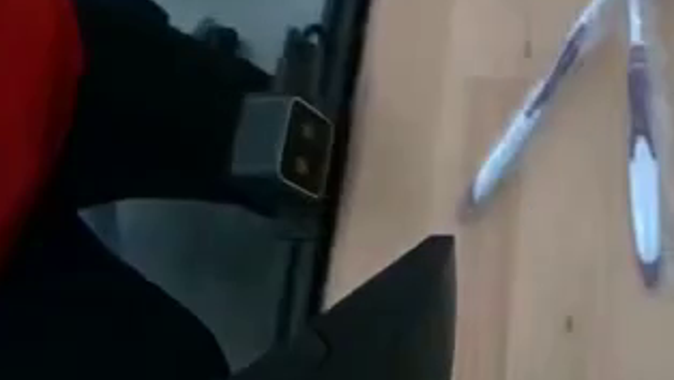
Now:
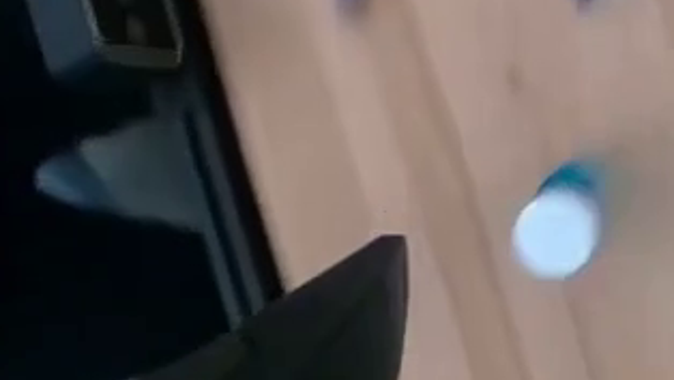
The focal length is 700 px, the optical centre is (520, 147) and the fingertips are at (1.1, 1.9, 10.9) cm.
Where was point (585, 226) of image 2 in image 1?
out of view
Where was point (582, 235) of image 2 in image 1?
out of view
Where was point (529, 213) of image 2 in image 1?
out of view
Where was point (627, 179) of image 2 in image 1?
out of view
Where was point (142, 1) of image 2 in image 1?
[314, 145]
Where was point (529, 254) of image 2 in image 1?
out of view
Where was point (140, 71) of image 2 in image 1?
[289, 196]
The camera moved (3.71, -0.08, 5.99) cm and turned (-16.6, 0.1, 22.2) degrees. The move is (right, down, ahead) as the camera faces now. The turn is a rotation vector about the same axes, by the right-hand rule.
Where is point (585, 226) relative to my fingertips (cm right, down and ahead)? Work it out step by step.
In image 1: out of view, so can't triangulate
Depth by eye ≈ 18.9 cm
Right of the camera = (x − centre x) × depth / focal length = (585 − 520) × 18.9 / 700 = 1.8 cm
Down from the camera = (y − centre y) × depth / focal length = (226 − 147) × 18.9 / 700 = 2.1 cm
Offset = (right, down, depth) − fingertips = (1.8, 2.1, 18.9) − (1.1, 1.9, 10.9) = (0.7, 0.2, 8.0) cm
Would closing now pinch that exact spot? no
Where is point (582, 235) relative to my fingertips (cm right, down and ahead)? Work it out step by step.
In image 1: out of view, so can't triangulate
Depth by eye ≈ 18.9 cm
Right of the camera = (x − centre x) × depth / focal length = (582 − 520) × 18.9 / 700 = 1.7 cm
Down from the camera = (y − centre y) × depth / focal length = (235 − 147) × 18.9 / 700 = 2.4 cm
Offset = (right, down, depth) − fingertips = (1.7, 2.4, 18.9) − (1.1, 1.9, 10.9) = (0.6, 0.5, 8.0) cm
Would closing now pinch that exact spot? no
